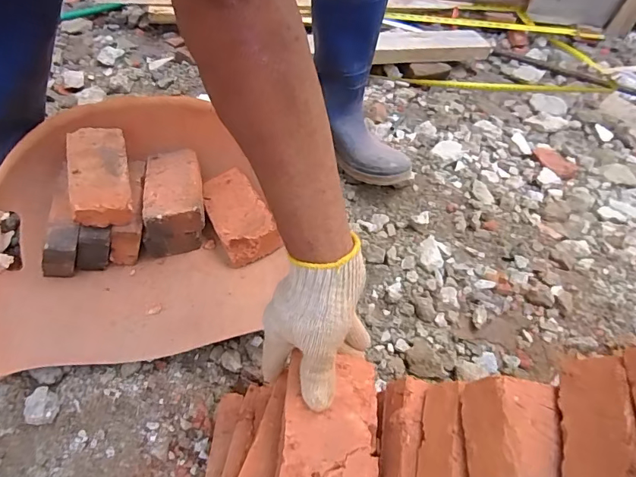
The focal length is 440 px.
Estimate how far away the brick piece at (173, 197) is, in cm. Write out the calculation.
Endpoints: (173, 152), (176, 255)
Physical size: about 15.8 cm
Size in the image = sqrt((176 - 173)^2 + (255 - 152)^2) = 103 px
Distance from the camera = focal length * physical size / size in the image = 440 * 15.8 / 103 = 67.5 cm
